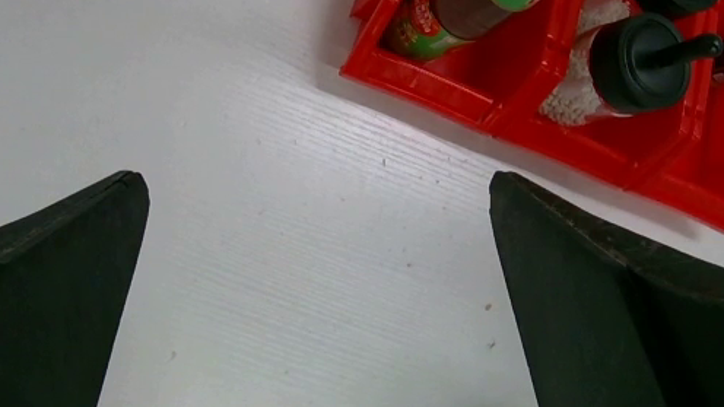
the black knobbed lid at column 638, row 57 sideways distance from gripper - Right: 19 cm
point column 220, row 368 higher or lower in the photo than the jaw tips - Lower
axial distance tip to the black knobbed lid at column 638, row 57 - 17 cm
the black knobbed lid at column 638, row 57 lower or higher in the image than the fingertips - Higher
